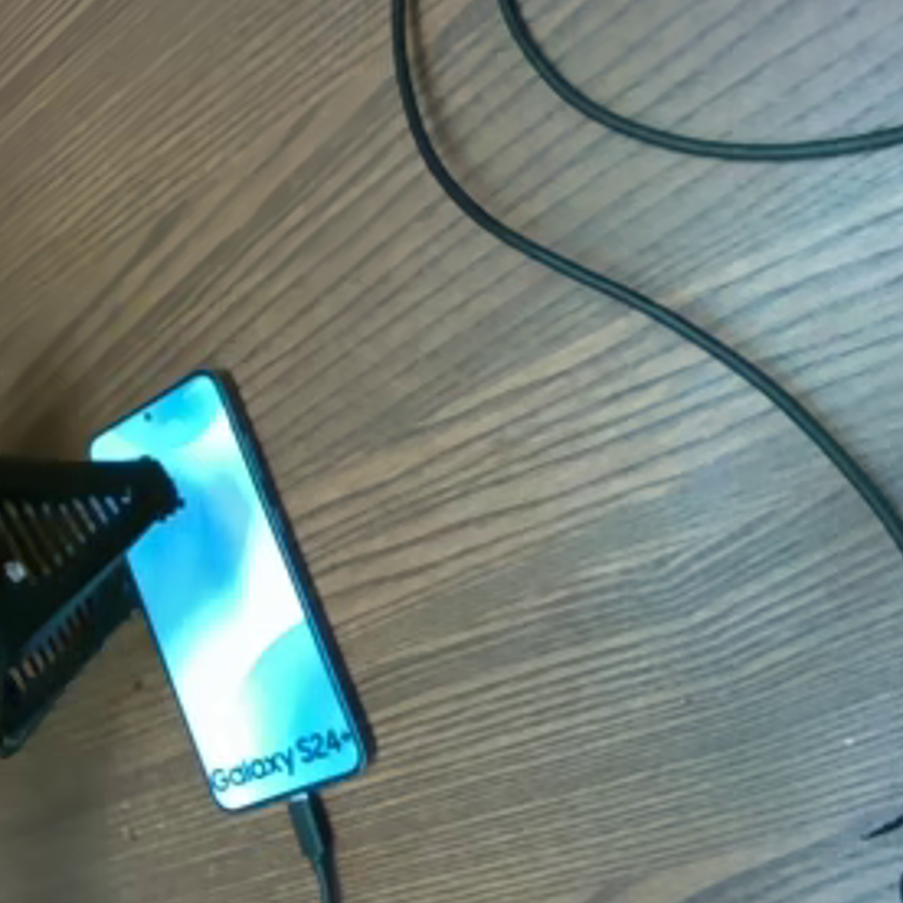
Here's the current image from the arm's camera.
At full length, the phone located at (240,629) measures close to 16 cm.
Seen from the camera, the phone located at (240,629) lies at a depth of 40 cm.
